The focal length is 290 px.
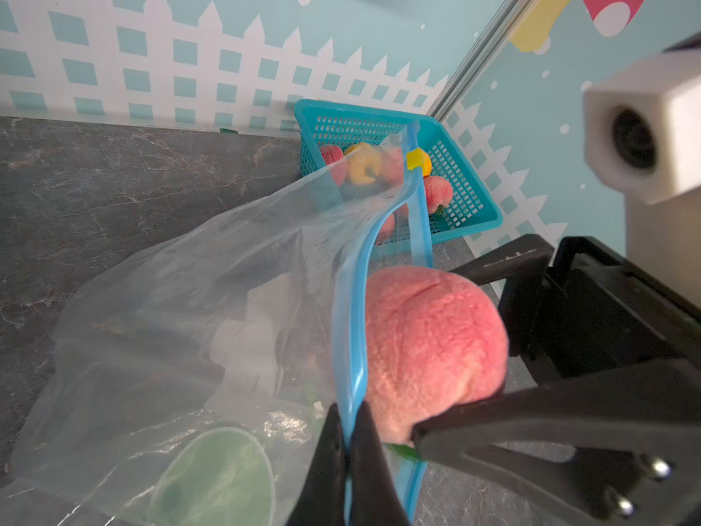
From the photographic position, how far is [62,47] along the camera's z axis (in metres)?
0.34

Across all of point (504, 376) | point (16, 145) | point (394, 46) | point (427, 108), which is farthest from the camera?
point (427, 108)

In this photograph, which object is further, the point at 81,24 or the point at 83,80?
the point at 83,80

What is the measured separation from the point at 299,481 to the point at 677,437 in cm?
30.7

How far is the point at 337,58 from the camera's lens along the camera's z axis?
0.51m

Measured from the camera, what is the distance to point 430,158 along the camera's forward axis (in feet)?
2.13

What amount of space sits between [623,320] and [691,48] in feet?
0.27

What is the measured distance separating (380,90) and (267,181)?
0.32 m

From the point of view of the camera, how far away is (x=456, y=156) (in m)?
0.61

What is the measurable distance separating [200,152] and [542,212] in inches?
24.79

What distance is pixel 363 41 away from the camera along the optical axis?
1.651 feet

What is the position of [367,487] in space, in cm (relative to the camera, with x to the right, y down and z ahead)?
(0.4, 4.5, 6.4)

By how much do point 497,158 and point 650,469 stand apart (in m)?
0.67

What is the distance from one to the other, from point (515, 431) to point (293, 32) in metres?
0.54

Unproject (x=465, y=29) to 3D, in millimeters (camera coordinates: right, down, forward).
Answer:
(226, -433, 571)

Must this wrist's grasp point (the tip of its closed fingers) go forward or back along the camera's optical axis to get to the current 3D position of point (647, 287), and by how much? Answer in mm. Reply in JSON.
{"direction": "forward", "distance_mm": 22}

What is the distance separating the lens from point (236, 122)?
0.53m

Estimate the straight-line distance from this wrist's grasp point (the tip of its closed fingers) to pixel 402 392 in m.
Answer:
0.02

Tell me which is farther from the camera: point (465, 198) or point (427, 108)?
point (427, 108)

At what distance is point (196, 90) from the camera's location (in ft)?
1.48

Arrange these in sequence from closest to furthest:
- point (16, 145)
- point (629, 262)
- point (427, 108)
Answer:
point (629, 262), point (16, 145), point (427, 108)

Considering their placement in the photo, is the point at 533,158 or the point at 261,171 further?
the point at 533,158

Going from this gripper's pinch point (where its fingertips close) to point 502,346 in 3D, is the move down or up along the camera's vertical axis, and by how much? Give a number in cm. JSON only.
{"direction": "up", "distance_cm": 2.1}

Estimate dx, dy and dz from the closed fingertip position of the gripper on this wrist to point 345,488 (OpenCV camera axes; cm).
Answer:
(-0.1, 0.1, -2.8)

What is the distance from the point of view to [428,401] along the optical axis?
0.314 ft

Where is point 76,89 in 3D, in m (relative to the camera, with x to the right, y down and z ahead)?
(-0.368, -0.217, 0.383)

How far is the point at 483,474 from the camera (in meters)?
0.10
